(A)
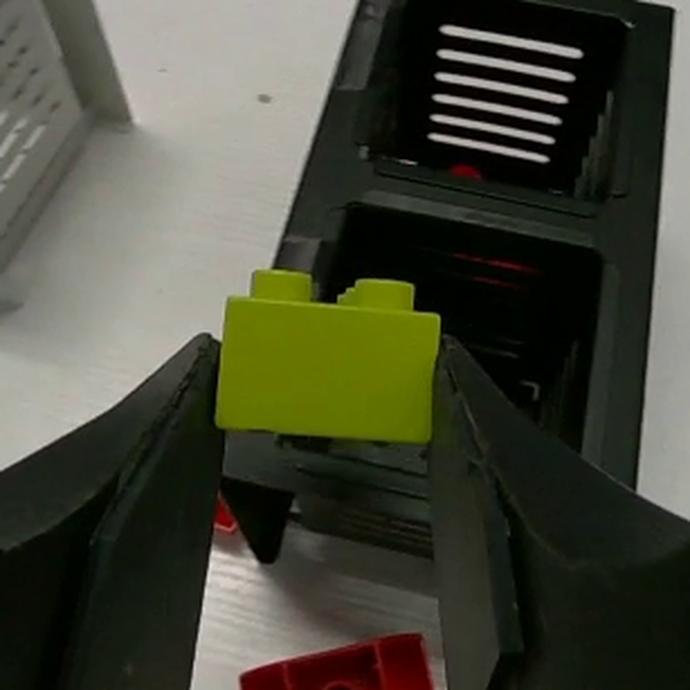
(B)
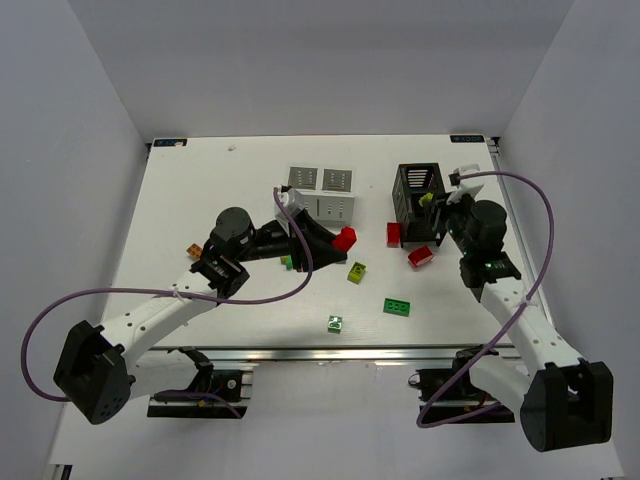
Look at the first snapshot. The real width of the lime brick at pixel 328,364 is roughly 2 cm.
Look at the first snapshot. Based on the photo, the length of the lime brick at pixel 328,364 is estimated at 3 cm.
